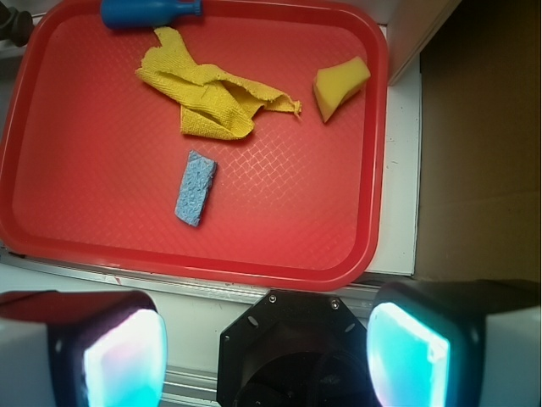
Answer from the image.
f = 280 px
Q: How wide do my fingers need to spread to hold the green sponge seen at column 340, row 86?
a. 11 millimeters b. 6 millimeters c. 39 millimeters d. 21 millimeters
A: c. 39 millimeters
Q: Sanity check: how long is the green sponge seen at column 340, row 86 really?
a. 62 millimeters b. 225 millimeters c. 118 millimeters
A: a. 62 millimeters
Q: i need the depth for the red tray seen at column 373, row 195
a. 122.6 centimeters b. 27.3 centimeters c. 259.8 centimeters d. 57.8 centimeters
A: b. 27.3 centimeters
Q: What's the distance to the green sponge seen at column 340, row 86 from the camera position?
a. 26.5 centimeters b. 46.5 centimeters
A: a. 26.5 centimeters
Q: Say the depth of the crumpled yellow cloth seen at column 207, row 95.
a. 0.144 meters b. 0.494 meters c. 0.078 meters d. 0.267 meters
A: d. 0.267 meters
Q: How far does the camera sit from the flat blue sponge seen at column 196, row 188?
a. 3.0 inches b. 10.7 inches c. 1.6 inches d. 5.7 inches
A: b. 10.7 inches
